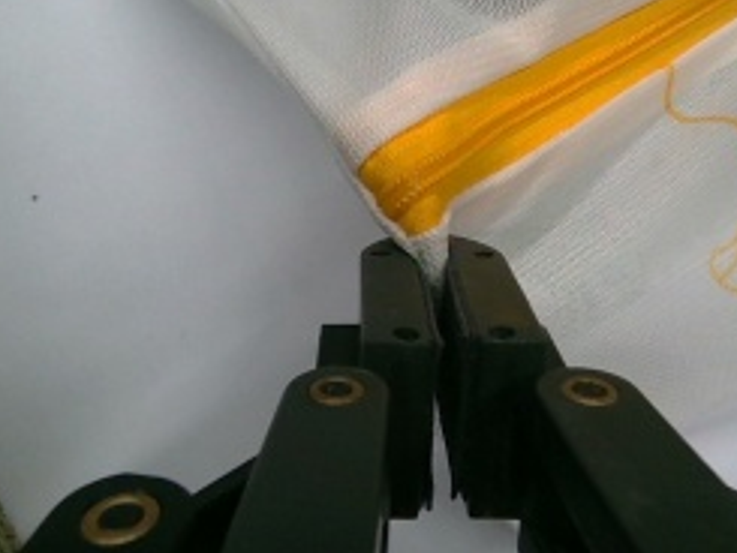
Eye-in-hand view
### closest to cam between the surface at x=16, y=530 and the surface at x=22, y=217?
The surface at x=16, y=530 is the nearer one.

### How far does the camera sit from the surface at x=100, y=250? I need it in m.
That's 0.149 m.

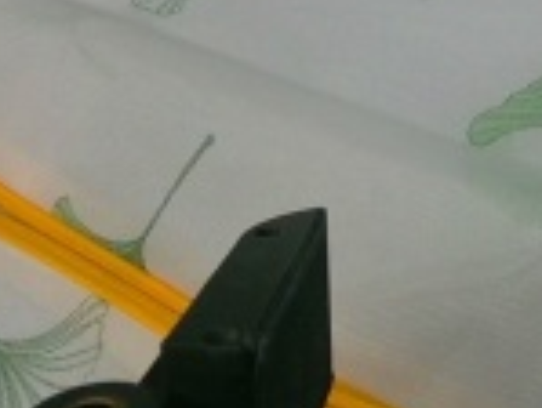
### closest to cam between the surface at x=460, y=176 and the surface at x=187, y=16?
The surface at x=460, y=176 is the nearer one.

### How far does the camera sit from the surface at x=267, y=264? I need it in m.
That's 0.090 m.

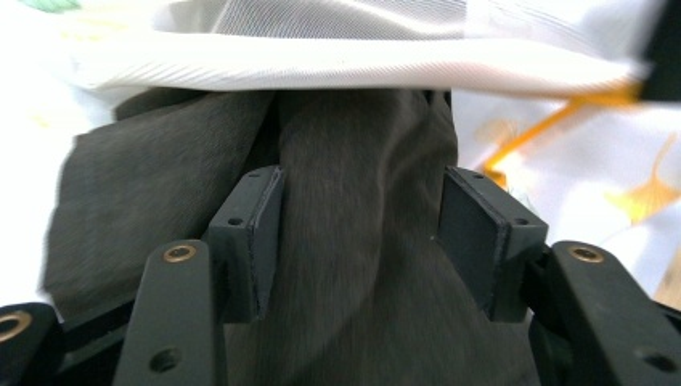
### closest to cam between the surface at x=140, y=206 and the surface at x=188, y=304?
The surface at x=188, y=304 is the nearer one.

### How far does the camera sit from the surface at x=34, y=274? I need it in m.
That's 0.163 m.

